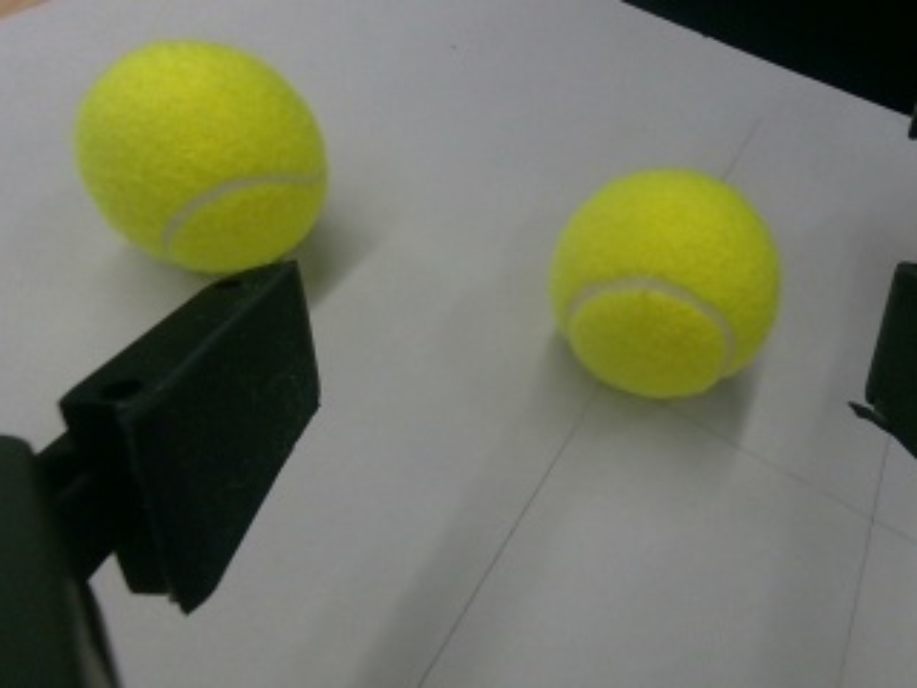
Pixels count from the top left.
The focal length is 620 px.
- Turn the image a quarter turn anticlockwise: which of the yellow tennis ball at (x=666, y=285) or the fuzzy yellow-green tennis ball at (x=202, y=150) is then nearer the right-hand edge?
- The yellow tennis ball
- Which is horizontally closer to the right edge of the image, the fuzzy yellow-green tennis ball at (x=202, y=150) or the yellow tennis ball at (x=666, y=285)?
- The yellow tennis ball
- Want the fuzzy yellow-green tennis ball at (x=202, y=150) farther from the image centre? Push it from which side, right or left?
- Right
